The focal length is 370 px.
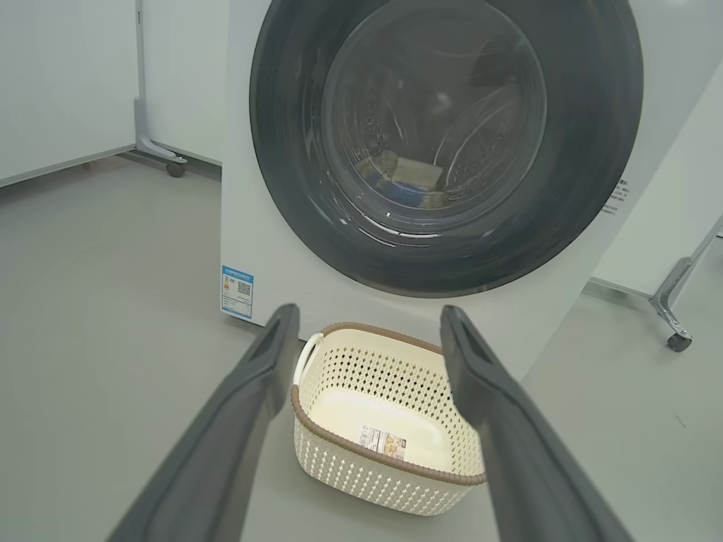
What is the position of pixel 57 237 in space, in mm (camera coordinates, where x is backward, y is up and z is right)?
(-876, 80, -726)

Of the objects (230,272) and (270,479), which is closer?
(270,479)

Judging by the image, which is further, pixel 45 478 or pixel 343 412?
pixel 343 412

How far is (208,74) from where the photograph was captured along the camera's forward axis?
3.636 feet

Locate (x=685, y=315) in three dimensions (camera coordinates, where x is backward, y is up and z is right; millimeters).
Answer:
(-1270, -161, 1153)

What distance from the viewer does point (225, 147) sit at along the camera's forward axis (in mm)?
561

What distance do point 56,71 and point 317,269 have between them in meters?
0.916

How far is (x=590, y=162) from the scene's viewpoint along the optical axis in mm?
421

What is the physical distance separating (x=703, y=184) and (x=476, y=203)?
36.30 inches

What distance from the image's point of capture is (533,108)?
1.429ft

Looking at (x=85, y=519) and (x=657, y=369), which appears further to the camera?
(x=657, y=369)

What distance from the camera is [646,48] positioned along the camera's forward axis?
376 mm

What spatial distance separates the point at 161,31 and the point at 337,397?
1.166 metres

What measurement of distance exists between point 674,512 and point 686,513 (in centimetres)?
2.7

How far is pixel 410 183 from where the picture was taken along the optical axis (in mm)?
570

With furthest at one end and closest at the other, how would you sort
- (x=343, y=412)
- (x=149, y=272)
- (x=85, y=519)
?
(x=149, y=272) → (x=343, y=412) → (x=85, y=519)

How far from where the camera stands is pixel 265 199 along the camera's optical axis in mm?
585

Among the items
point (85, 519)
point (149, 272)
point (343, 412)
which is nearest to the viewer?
point (85, 519)

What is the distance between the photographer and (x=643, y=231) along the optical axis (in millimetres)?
1078

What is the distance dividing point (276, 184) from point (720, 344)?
1467 millimetres

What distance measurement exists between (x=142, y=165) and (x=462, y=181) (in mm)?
1271

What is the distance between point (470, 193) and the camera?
0.533 metres

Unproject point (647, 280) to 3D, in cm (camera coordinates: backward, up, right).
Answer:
(-114.8, -3.1, 91.2)
